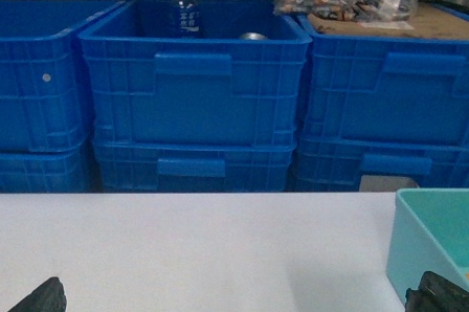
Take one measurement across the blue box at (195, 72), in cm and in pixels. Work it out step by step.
Real size ≈ 29.0 cm
Endpoints: (90, 71), (300, 73)
Size in pixels = √((300 - 90)² + (73 - 71)²) = 210 px
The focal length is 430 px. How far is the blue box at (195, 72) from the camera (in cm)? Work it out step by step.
Distance = focal length · real size / size in pixels = 430 · 29.0 / 210 = 59.4 cm
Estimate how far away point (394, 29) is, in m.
0.722
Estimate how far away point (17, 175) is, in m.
0.612
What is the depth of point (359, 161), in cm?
67.7
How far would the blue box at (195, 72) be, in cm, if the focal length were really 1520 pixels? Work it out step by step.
Distance = focal length · real size / size in pixels = 1520 · 29.0 / 210 = 209.9 cm
